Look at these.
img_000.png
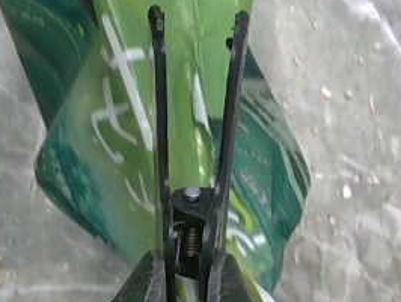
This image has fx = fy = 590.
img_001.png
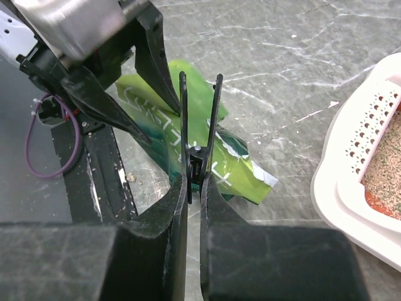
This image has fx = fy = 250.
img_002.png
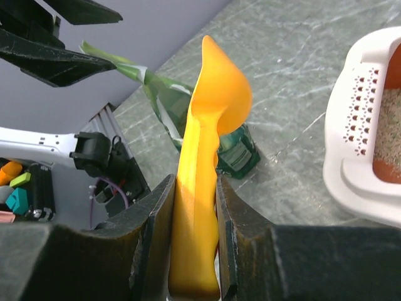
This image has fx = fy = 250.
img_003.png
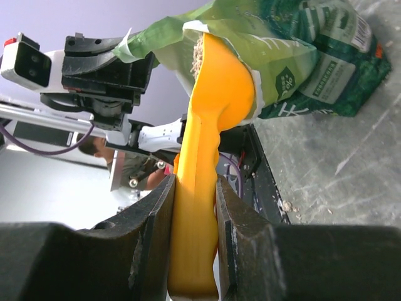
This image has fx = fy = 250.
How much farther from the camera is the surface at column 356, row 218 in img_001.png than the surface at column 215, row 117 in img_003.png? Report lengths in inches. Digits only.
5.0
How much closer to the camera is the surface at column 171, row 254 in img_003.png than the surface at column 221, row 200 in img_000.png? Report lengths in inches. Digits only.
1.6
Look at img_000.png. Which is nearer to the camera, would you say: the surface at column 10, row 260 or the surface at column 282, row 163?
surface at column 282, row 163
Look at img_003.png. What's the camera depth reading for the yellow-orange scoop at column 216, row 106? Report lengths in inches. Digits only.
6.6
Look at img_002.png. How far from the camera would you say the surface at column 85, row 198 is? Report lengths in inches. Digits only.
26.6
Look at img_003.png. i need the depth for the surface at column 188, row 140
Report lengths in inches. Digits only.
5.8
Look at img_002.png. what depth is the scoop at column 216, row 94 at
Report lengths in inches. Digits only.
6.7
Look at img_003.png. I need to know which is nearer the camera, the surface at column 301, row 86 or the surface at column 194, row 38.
surface at column 194, row 38
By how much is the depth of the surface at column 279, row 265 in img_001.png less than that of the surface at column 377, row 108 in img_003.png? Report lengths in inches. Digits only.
8.5
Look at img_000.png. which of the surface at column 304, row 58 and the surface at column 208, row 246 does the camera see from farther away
surface at column 304, row 58
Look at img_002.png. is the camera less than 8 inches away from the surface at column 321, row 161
no
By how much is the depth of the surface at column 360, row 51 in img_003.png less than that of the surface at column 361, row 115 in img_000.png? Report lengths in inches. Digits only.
5.2
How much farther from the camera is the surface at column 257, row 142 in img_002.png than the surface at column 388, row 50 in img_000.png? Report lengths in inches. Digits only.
5.0
